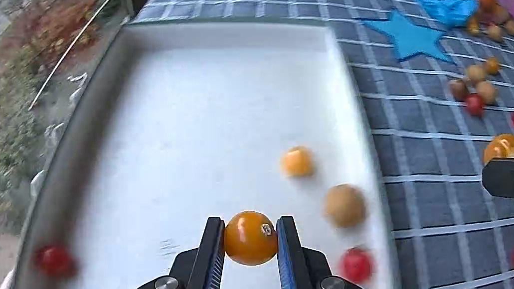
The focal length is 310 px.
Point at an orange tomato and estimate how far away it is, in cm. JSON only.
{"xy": [251, 237], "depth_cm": 11.0}
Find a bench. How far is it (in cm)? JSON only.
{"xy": [437, 195], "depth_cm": 19.7}
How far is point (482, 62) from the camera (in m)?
0.299
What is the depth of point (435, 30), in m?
0.336
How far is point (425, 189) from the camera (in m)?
0.200
